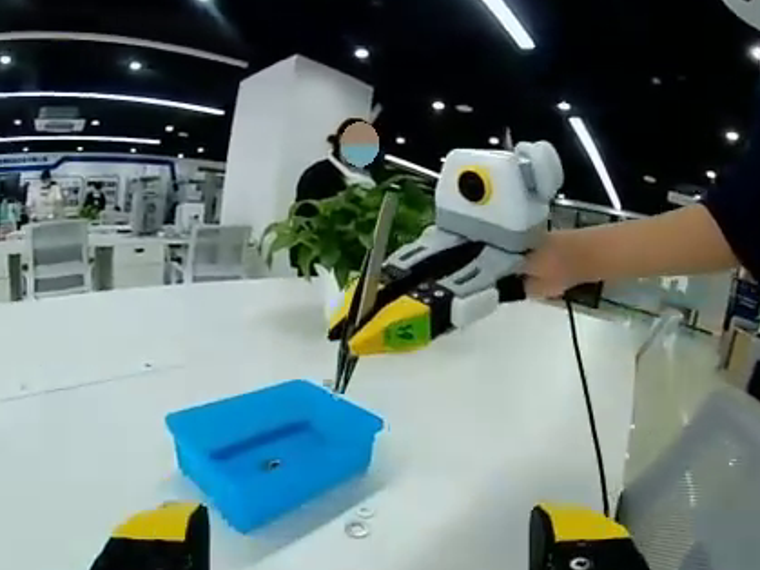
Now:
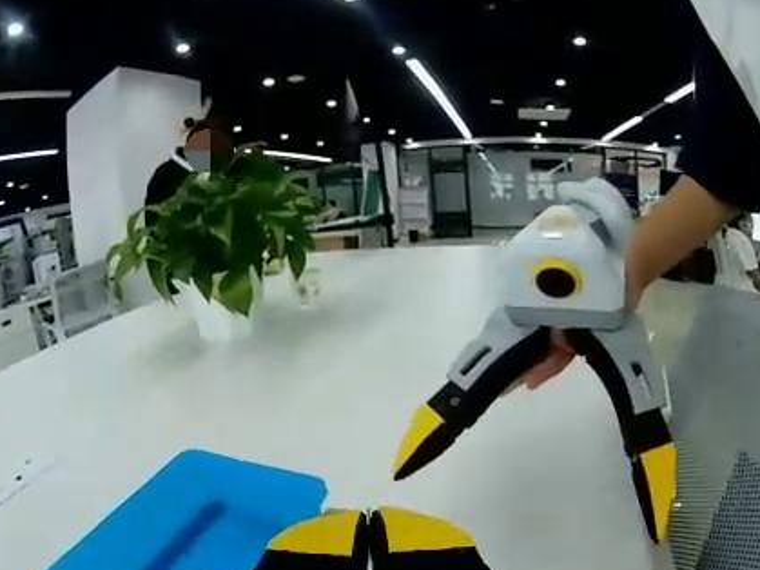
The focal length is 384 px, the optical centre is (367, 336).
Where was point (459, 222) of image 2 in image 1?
[591, 291]
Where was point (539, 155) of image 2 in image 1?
hidden
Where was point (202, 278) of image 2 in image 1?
[341, 271]
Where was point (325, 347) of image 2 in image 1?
[421, 356]
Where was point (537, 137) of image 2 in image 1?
hidden
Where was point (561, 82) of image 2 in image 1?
[711, 174]
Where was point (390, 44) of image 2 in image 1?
[557, 98]
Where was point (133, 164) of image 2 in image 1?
[294, 145]
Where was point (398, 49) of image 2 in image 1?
[563, 105]
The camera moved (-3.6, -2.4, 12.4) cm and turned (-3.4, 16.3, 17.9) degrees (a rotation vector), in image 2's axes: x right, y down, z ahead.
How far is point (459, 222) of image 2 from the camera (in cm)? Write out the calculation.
Match in image 1: (591, 291)
Lens distortion: too large to triangulate
Estimated depth ≈ 562.5 cm
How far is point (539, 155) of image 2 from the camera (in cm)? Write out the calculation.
Match in image 1: hidden, so can't triangulate
Estimated depth ≈ 504.9 cm
